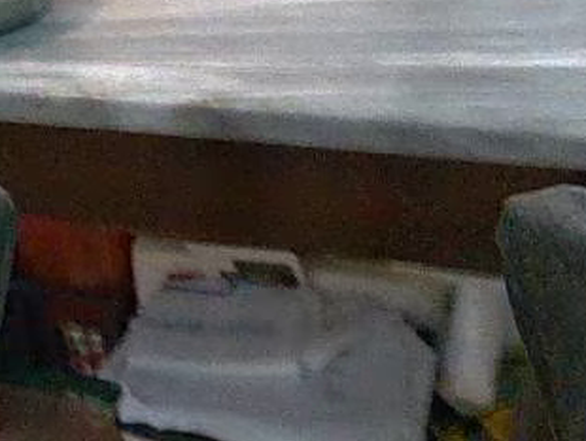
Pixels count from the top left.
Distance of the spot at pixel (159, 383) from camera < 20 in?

No.

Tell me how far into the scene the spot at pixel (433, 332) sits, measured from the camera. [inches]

35.1 in or so.

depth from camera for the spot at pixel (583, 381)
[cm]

About 8.8 cm.

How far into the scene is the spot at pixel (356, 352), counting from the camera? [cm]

The camera is 85.2 cm from the spot at pixel (356, 352).

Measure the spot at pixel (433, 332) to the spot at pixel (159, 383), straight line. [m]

Around 0.311 m, point to point.

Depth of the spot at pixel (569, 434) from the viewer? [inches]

Its depth is about 3.6 in.

